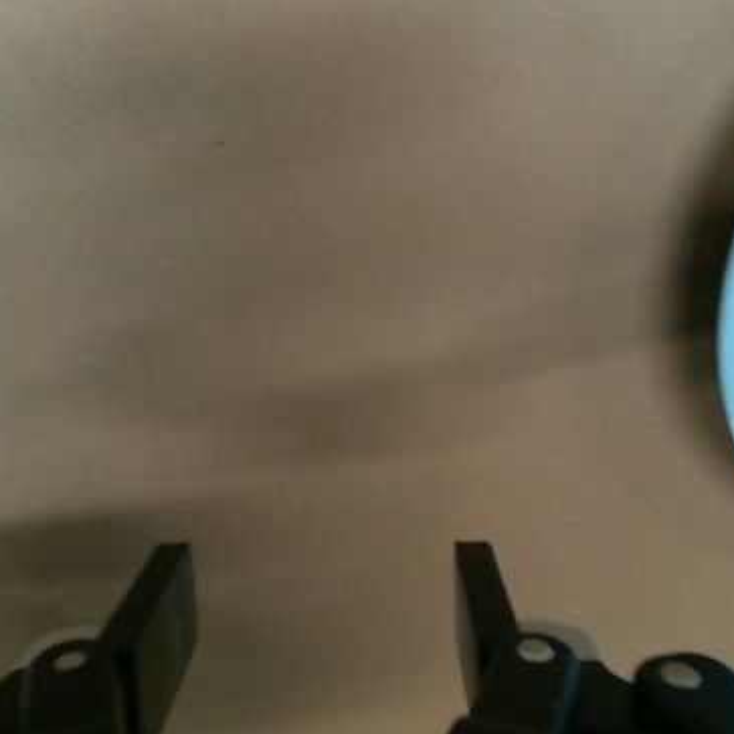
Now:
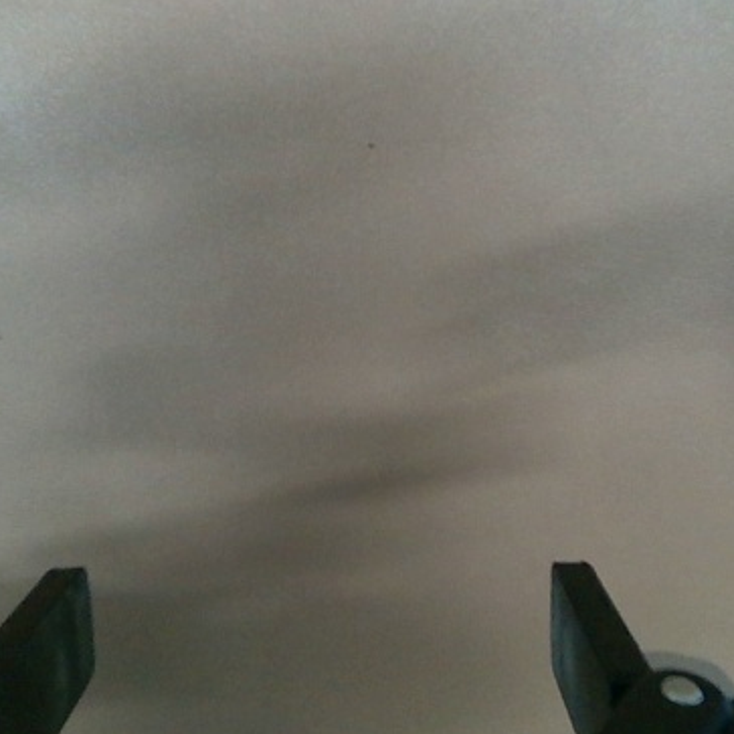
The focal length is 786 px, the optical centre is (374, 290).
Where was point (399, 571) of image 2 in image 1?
[262, 540]
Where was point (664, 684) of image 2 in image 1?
on the gripper
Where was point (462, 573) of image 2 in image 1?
[320, 543]
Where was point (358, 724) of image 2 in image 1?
[230, 682]
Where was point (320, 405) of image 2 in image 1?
[181, 383]
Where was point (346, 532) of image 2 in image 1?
[211, 503]
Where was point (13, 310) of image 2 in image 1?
out of view
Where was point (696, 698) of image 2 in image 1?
on the gripper
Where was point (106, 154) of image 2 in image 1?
out of view
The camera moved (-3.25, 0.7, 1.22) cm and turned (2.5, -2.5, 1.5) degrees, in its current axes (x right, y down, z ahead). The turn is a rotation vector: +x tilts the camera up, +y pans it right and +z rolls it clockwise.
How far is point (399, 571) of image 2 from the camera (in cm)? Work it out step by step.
Same point in image 1: (262, 540)
Lens distortion: small
With the camera's turn undone = (262, 540) rotated by (-2.5, 2.5, -1.5) degrees = (302, 579)
Disparity in x = 302 - 399 = -97 px
Pixels from centre = 302 - 374 = -72 px
Depth = (focal length * move right - pixels from centre * move ahead) / disparity = (786 * (-3.25) - (-72) * 1.22) / (-97) = (-2554.5 - (-87.84)) / (-97) = -2466.66 / (-97) = 25.4 cm
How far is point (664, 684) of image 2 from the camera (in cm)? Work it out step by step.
Same point in image 1: it moves with the camera, so can't triangulate
Estimated depth: about 10.5 cm
